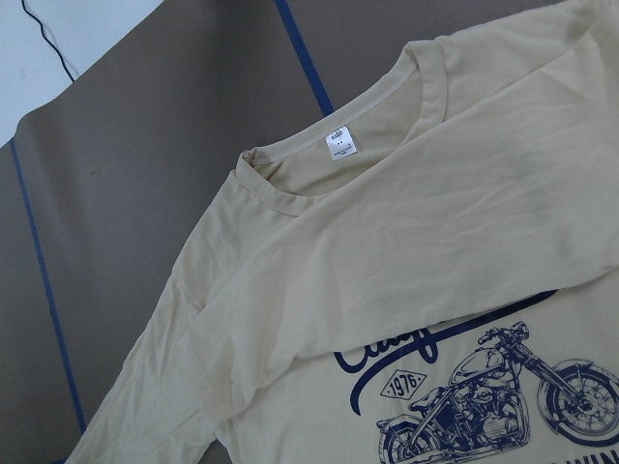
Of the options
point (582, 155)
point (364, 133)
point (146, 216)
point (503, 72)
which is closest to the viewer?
point (582, 155)

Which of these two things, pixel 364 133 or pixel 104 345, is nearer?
pixel 364 133

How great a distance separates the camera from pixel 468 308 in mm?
315

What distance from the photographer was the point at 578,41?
0.296 m

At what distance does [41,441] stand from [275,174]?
43.3cm

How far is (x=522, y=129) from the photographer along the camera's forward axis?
0.308m

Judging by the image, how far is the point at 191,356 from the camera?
0.422 m

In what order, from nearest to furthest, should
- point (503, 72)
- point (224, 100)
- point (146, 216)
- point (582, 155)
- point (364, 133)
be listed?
1. point (582, 155)
2. point (503, 72)
3. point (364, 133)
4. point (224, 100)
5. point (146, 216)

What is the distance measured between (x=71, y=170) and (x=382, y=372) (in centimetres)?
41.9

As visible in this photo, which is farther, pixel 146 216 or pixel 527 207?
pixel 146 216

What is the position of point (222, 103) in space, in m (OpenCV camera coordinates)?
(-0.083, -0.121, 0.427)

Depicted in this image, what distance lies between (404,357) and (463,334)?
0.047m

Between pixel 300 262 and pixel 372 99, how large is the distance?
146 millimetres

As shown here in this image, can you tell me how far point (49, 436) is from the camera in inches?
20.37

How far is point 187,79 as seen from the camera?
1.467 feet

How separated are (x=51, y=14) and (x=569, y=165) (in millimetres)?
799

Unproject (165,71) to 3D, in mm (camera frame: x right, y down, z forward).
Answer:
(-148, -165, 460)

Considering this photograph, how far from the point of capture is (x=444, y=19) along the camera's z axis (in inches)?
13.31

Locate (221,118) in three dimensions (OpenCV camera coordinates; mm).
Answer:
(-84, -107, 427)

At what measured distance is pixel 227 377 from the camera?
1.309 ft

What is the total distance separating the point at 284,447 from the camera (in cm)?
38.0

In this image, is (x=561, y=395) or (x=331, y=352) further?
(x=331, y=352)

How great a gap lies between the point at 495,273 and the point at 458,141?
0.098 metres
